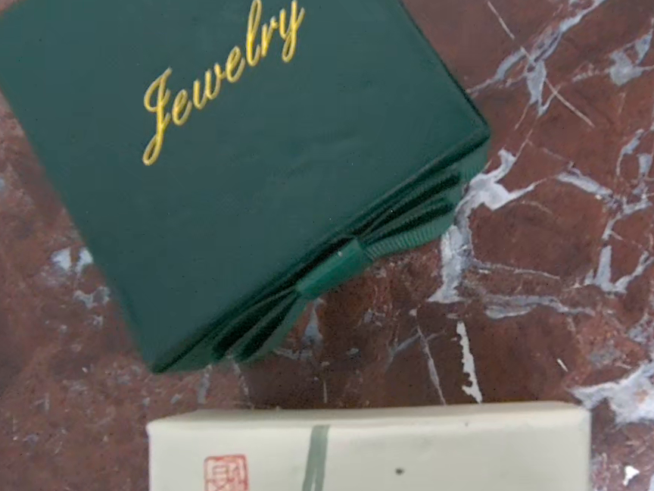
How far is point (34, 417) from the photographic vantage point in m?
0.15

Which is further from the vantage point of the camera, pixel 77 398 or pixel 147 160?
pixel 77 398

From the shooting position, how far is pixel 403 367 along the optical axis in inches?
5.18

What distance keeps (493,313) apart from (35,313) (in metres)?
0.13

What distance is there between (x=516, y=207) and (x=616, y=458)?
6.6 centimetres

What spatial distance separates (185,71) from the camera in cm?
12.0

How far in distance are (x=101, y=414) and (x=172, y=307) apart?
0.191 ft

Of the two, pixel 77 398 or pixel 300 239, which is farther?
pixel 77 398

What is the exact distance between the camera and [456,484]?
0.09m

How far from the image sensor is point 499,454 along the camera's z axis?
0.09 meters

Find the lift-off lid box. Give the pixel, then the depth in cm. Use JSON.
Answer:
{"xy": [391, 480], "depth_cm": 9.1}

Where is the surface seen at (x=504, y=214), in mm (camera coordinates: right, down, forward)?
(48, -8, 132)

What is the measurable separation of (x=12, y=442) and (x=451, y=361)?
124 mm

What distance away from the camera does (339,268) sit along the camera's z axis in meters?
0.11

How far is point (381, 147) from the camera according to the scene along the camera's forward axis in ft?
0.35

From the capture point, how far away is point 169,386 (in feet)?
0.48

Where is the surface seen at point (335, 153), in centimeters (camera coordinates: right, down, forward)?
(0.3, -1.7, 10.9)
